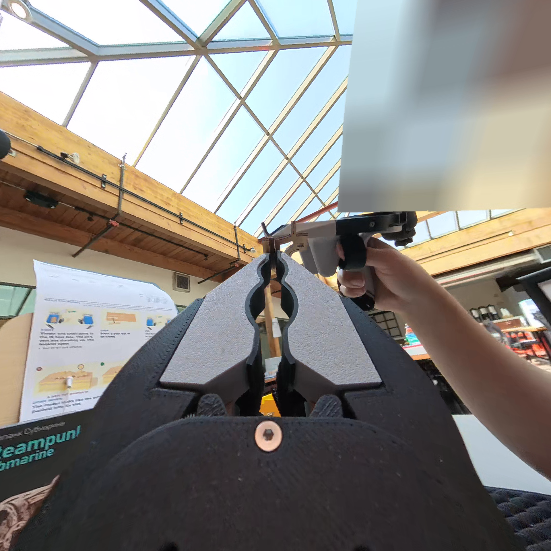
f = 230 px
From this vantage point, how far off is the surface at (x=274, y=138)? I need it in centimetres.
474.5 centimetres
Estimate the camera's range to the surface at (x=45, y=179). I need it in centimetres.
249.6 centimetres
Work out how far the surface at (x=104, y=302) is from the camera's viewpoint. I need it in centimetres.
51.9 centimetres
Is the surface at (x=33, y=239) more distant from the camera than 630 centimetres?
no
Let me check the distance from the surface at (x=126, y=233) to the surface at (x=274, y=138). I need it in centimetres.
339.5 centimetres
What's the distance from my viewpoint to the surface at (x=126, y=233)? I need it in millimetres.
4069 millimetres
